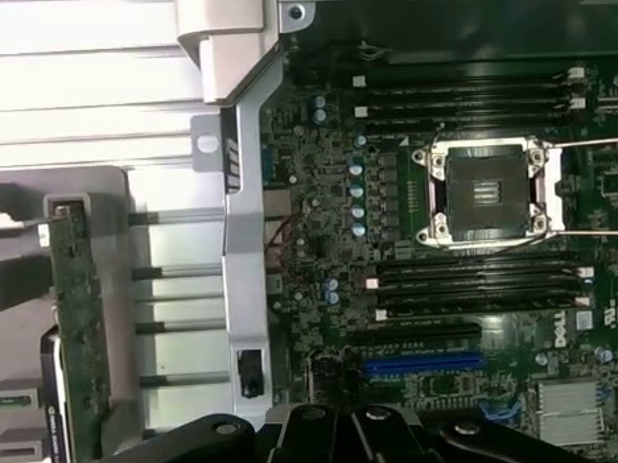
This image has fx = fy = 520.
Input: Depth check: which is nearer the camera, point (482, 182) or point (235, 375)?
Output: point (235, 375)
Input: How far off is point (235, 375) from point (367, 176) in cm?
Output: Close to 18.8 centimeters.
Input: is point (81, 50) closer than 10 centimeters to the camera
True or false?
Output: False.
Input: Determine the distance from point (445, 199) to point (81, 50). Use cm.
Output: Around 28.0 centimeters, point to point.
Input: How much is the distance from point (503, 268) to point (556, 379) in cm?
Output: Around 8.9 centimeters, point to point.
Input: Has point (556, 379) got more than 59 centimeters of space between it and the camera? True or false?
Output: False.
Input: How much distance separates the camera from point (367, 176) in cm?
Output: 35.9 centimeters or so.
